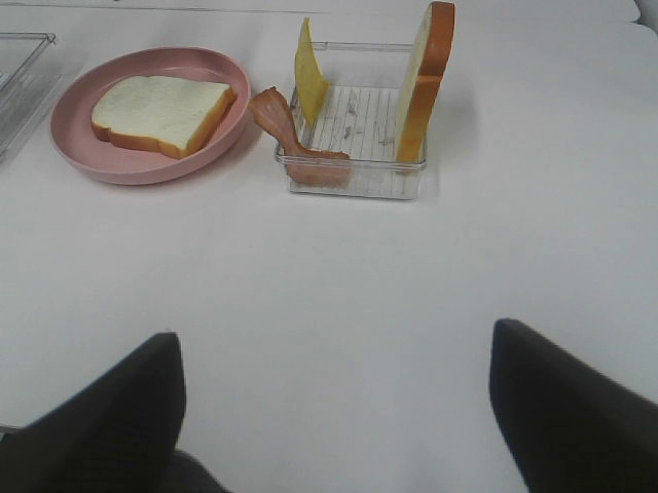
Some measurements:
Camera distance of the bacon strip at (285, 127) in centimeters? Looks like 45.1 centimetres.
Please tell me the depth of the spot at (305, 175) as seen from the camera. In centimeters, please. Maybe 46.1 centimetres.
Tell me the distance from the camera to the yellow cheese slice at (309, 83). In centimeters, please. Around 53.5 centimetres.
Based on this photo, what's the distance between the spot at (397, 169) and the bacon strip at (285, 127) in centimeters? Around 10.5 centimetres, point to point.
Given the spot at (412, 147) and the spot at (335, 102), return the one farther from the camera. The spot at (335, 102).
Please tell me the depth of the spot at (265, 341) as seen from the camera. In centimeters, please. The spot at (265, 341) sits about 38.4 centimetres away.
